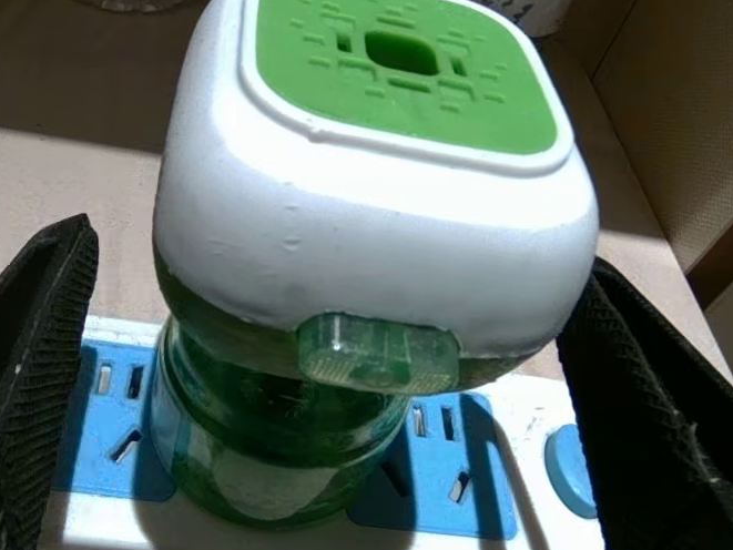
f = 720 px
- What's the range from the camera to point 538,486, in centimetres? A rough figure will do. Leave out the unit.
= 15
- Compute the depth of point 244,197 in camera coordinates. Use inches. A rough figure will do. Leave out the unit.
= 3
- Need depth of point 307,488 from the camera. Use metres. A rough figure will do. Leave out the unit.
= 0.11
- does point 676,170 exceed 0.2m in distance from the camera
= yes
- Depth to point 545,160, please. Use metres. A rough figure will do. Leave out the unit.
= 0.08
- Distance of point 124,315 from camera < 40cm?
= yes
